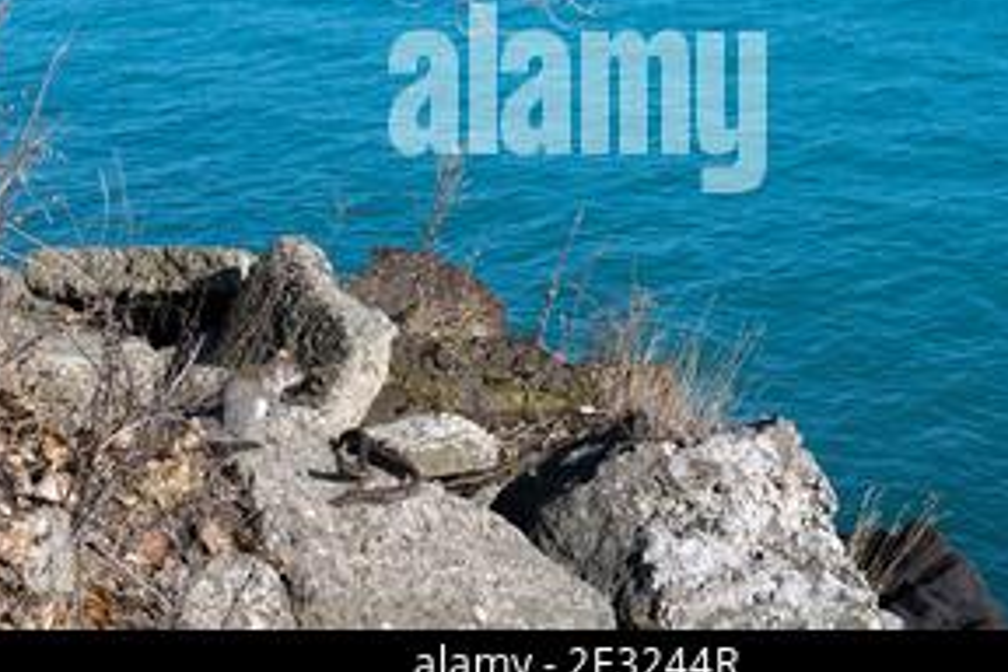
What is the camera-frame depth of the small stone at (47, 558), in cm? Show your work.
Edge pixels: (53, 508), (50, 597)
Physical size parallel to the image plane ≈ 24.1 cm
Size in the image = sqrt((53 - 50)^2 + (597 - 508)^2) = 89 px
Focal length ≈ 1920 px
Depth = focal length * physical size / size in the image = 1920 * 24.1 / 89 = 519.9 cm
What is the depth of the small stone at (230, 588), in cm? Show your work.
Edge pixels: (181, 604), (291, 604)
Physical size parallel to the image plane ≈ 31.2 cm
Size in the image = 291 - 181 = 110 px
Depth = focal length * physical size / size in the image = 1920 * 31.2 / 110 = 544.6 cm
